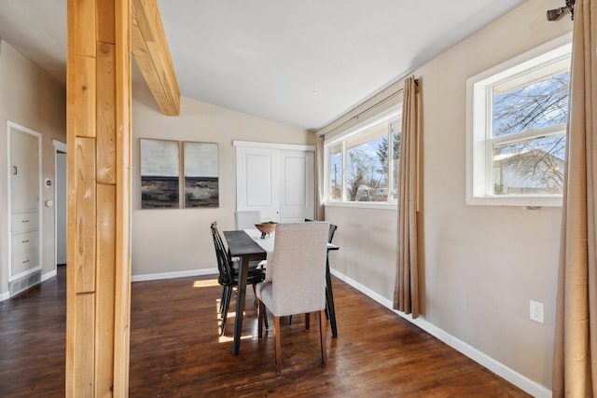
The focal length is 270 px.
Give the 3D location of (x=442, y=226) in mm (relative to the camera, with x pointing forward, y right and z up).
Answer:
(2367, 1247, -242)

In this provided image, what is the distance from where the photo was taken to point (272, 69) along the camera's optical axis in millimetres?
3053

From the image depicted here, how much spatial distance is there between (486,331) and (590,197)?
118cm

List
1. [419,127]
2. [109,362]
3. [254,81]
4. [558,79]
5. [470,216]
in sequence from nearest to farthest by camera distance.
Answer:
[109,362] < [558,79] < [470,216] < [419,127] < [254,81]

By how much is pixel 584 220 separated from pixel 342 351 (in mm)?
1761

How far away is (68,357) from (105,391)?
23 centimetres

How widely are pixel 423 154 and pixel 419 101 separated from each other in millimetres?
496

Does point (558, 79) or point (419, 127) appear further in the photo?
point (419, 127)

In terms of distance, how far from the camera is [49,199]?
4.17 metres

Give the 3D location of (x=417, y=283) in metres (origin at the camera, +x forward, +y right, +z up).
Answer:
(2.54, 1.11, -0.79)

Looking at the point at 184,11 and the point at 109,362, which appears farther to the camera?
the point at 184,11

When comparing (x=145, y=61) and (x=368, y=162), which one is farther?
(x=368, y=162)

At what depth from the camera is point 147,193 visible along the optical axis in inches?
163

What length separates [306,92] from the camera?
3516 mm

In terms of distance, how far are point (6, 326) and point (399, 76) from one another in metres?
4.53

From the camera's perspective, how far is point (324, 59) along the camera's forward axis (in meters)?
2.67

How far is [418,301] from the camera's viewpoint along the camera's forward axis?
2578 mm

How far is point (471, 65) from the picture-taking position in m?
2.09

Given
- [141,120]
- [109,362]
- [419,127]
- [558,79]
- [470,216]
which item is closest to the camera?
[109,362]

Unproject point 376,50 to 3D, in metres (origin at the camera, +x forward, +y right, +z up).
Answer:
(2.40, 0.68, 1.30)

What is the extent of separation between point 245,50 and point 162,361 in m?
2.86

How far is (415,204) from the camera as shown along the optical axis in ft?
8.42

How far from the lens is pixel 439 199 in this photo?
2.39 meters
